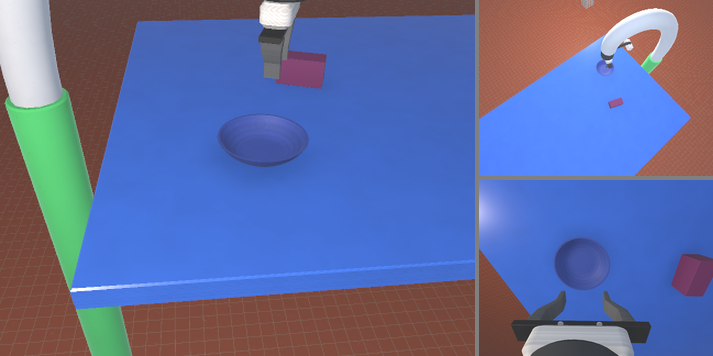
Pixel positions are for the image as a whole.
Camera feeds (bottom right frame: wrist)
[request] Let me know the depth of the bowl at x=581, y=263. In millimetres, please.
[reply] The bowl at x=581, y=263 sits about 251 millimetres away.
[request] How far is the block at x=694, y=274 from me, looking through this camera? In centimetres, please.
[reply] About 22.5 centimetres.
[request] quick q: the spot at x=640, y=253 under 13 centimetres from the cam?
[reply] no
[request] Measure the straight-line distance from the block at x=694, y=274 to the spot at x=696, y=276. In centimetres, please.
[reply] 0.6 centimetres or so.
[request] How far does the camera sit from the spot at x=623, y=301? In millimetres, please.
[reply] 301 millimetres, roughly.
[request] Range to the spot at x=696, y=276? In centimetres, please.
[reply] Somewhere near 22.6 centimetres.
